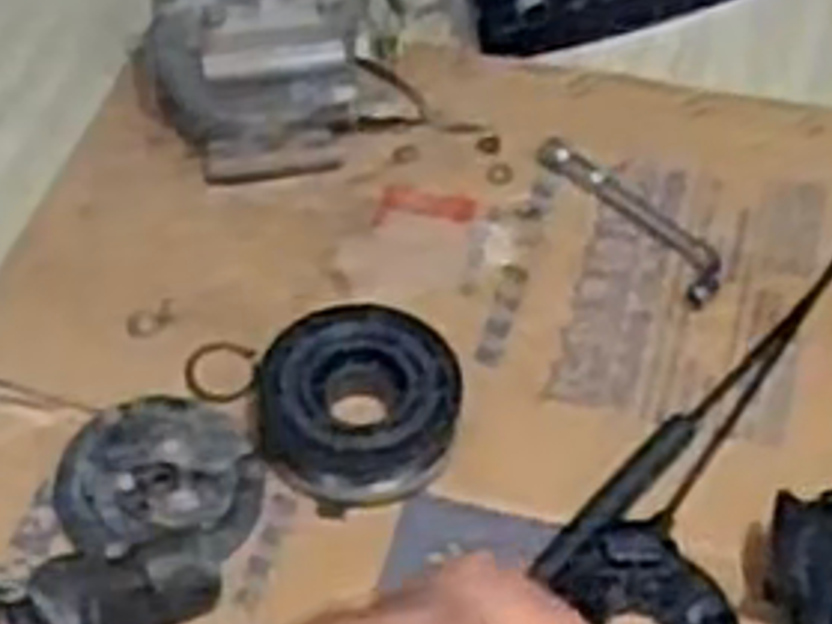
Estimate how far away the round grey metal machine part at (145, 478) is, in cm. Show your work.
Endpoints: (53, 478), (266, 478)
True size ≈ 10.9 cm
Size in pixels = 266 − 53 = 213 px
Focal length ≈ 1860 px
Depth = focal length × true size / size in pixels = 1860 × 10.9 / 213 = 95.2 cm
